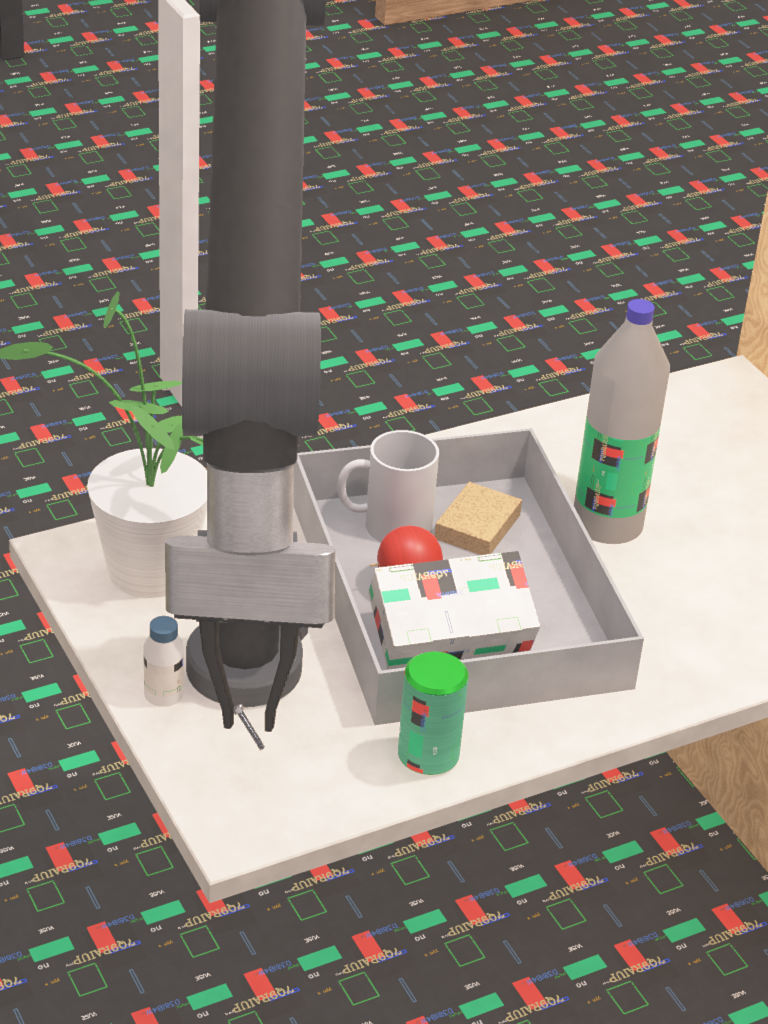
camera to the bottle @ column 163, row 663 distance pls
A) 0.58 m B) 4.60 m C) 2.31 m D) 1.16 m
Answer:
C
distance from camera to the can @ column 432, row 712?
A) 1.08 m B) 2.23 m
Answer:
B
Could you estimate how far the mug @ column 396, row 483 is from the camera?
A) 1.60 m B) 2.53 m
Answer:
B
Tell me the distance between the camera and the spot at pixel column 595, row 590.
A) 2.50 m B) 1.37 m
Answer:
A
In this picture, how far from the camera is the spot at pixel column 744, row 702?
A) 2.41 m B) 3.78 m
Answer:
A
